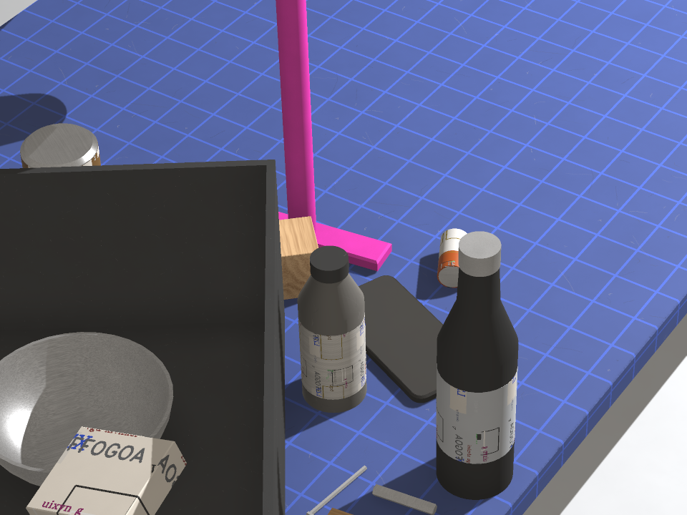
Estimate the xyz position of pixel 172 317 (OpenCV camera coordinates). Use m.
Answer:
(-0.144, 0.051, 1.682)

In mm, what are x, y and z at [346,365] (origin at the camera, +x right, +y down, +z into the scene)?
(2, 86, 1574)

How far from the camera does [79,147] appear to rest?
1682 millimetres

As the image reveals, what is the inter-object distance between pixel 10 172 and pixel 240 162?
182 mm

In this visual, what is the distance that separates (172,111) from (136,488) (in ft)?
1.96

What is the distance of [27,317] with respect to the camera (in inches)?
66.04

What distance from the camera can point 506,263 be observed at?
1.74 metres

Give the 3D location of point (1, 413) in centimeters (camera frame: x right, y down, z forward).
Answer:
(-27.0, 12.3, 157.2)

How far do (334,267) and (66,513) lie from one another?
281mm

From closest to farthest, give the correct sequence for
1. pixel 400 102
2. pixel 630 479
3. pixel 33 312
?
pixel 33 312
pixel 400 102
pixel 630 479

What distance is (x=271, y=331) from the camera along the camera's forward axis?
1429mm

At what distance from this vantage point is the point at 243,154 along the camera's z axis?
6.131 feet

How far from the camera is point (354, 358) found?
1.57m

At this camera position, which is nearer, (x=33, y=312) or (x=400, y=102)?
(x=33, y=312)

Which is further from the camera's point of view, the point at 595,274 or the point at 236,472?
the point at 595,274

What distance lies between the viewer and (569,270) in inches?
68.13

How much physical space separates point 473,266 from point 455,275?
31.0 centimetres

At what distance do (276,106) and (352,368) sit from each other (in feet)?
1.39

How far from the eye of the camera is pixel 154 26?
203.7 cm

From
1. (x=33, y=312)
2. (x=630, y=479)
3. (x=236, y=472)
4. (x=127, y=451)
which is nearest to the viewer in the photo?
(x=127, y=451)

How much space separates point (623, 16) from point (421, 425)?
620 mm

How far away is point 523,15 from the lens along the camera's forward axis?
2.04m
